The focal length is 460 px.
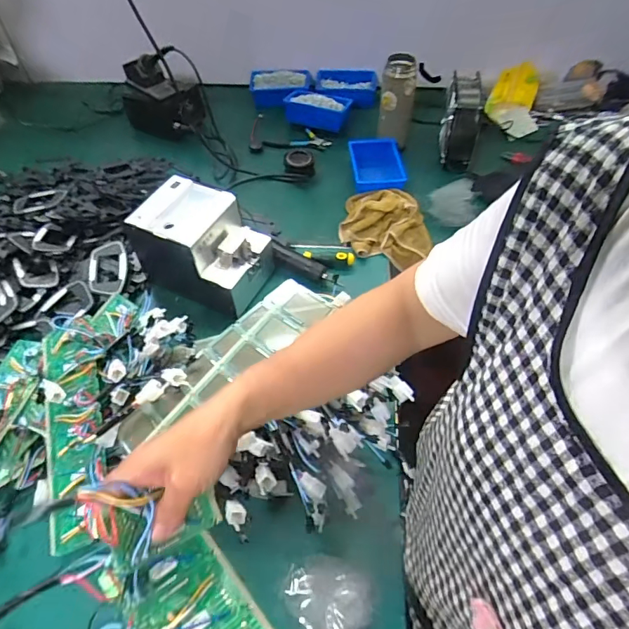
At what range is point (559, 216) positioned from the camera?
0.867 feet

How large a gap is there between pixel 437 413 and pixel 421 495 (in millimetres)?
101

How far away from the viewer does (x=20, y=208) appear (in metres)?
0.856

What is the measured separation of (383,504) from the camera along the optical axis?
1.895ft

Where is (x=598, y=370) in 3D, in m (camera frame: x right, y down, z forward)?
(0.143, 0.028, 0.229)

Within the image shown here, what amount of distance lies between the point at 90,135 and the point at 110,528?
102.1 centimetres

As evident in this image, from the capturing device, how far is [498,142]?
1.017 meters

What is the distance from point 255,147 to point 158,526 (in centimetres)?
87.8

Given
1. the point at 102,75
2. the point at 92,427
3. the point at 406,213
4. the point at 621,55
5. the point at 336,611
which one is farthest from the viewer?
the point at 102,75

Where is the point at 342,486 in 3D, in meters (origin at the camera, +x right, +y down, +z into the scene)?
(0.034, 0.208, 0.549)

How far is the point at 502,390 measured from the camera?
28.6 centimetres

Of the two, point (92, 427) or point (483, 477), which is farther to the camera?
point (92, 427)

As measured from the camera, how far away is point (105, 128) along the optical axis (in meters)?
1.110

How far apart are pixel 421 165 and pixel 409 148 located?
0.157ft

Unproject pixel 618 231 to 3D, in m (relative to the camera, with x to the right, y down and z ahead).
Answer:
(0.155, -0.043, 0.233)

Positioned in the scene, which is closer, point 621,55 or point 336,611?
point 336,611

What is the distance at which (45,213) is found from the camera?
83.1 centimetres

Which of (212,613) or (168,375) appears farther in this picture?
(168,375)

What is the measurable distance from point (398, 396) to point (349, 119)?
2.537 feet

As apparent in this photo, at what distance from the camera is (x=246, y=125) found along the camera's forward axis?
1.123 metres

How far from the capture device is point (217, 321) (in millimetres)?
769

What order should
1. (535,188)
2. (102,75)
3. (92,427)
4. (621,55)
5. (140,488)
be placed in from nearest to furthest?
(535,188)
(140,488)
(92,427)
(621,55)
(102,75)

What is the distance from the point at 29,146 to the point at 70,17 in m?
0.530
